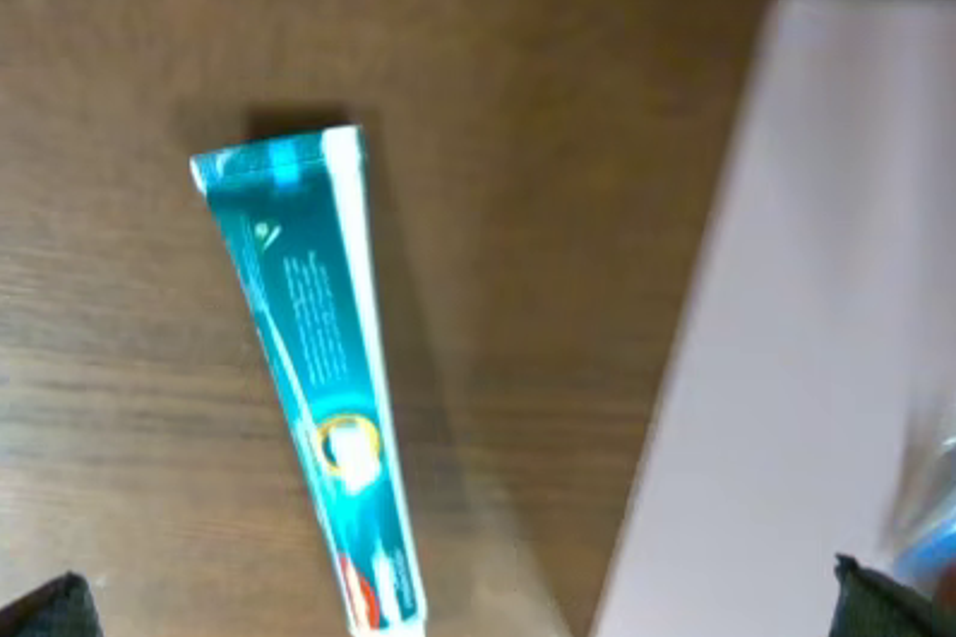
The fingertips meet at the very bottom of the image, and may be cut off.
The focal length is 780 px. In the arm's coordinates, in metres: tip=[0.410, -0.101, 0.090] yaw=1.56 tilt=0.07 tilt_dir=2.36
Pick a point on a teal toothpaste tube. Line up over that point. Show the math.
Teal toothpaste tube: at (282, 183)
Going straight down, the gripper lands at: (449, 312)
Error right in the image: about -0.035 m
Error up in the image: about 0.034 m
Image right, in the arm's axes = (cos(yaw), sin(yaw)) = (cos(1.56), sin(1.56)) = (0.011, 1.000)
Image up, in the arm's axes = (-sin(yaw), cos(yaw)) = (-1.000, 0.011)
Move = error right * image right + error up * image up = -0.035 * (0.011, 1.000) + 0.034 * (-1.000, 0.011) = (-0.034, -0.035) m
New position = tip + move = (0.410, -0.101) + (-0.034, -0.035) = (0.376, -0.136) m
Length of the move = sqrt((-0.034)^2 + (-0.035)^2) = 0.049 m
Lined up already (within 0.02 m)? 0.049 >= 0.02, so no
